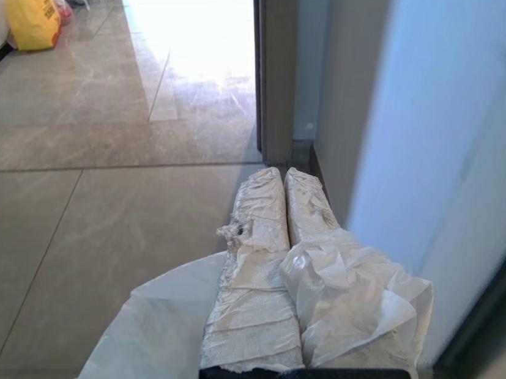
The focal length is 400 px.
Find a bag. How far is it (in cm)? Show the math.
Pixel: (33, 15)
Opposite edges: (8, 23), (56, 10)
Span in the image = √((56 − 8)² + (23 − 10)²) = 50 px
True span ≈ 22.6 cm
Depth = focal length × true span / span in the image = 400 × 22.6 / 50 = 180.8 cm
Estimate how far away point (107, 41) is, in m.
1.913
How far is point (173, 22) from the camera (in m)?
2.059
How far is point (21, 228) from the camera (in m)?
1.031
